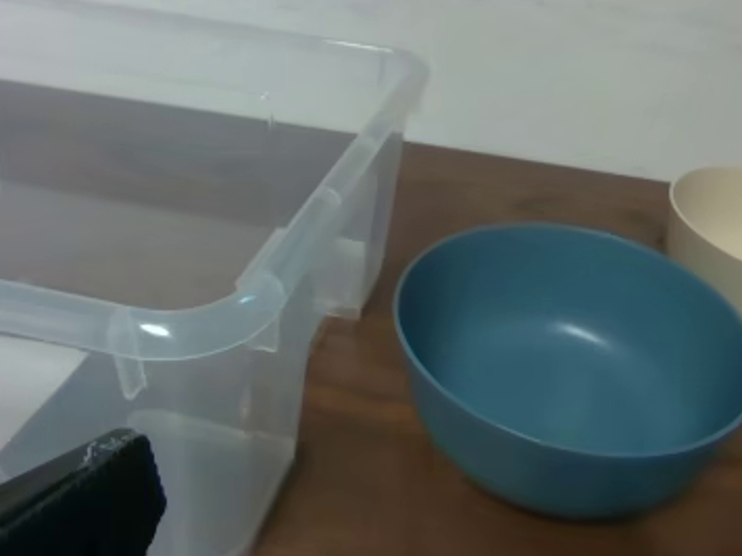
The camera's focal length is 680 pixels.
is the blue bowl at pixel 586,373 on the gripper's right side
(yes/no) Yes.
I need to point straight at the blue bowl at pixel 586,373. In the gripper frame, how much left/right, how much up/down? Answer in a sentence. Aligning the claw with the blue bowl at pixel 586,373 in the end effector's frame takes 6.1 cm to the right and 14.5 cm down.
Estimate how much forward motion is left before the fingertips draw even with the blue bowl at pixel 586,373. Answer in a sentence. The gripper's remaining advance to be level with the blue bowl at pixel 586,373 is 23.6 cm.
